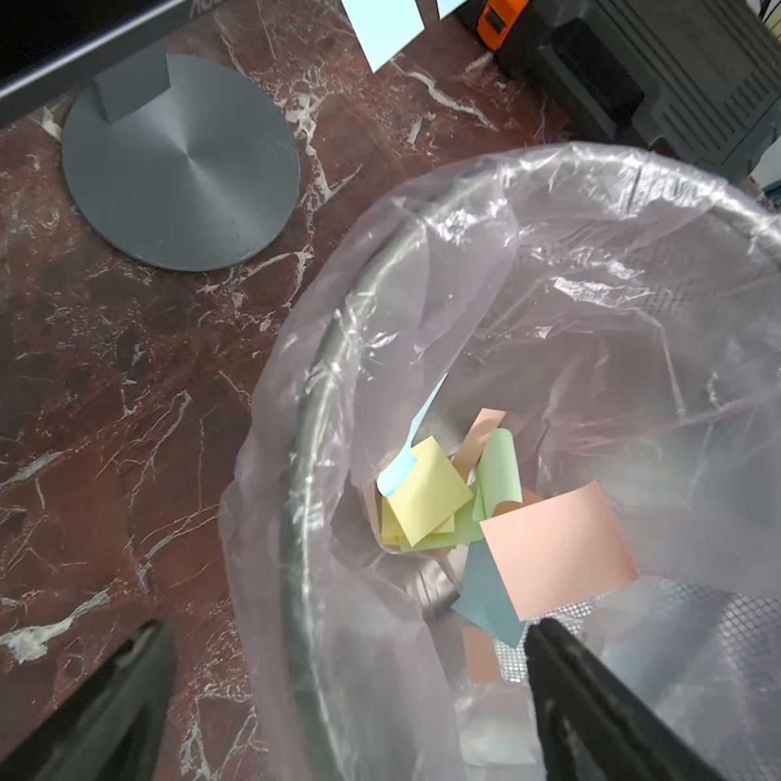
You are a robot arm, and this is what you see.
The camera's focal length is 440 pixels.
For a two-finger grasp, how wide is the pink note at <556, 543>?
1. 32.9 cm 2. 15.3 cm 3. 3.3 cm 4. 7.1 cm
4. 7.1 cm
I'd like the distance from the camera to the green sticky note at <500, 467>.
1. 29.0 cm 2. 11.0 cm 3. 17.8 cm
1. 29.0 cm
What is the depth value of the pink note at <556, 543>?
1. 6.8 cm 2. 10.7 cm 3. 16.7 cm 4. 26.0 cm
4. 26.0 cm
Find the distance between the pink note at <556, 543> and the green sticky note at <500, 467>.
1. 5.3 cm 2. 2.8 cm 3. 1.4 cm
1. 5.3 cm
